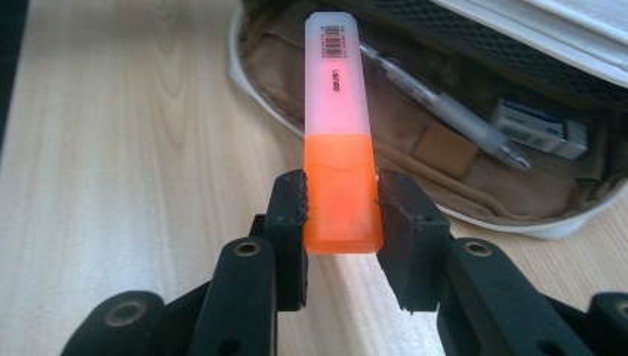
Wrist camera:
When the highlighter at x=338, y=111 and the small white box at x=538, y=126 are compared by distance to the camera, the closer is the highlighter.
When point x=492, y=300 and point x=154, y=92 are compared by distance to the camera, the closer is point x=492, y=300.
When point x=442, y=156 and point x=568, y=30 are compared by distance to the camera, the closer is point x=568, y=30.
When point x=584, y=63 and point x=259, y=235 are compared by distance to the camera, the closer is point x=259, y=235.
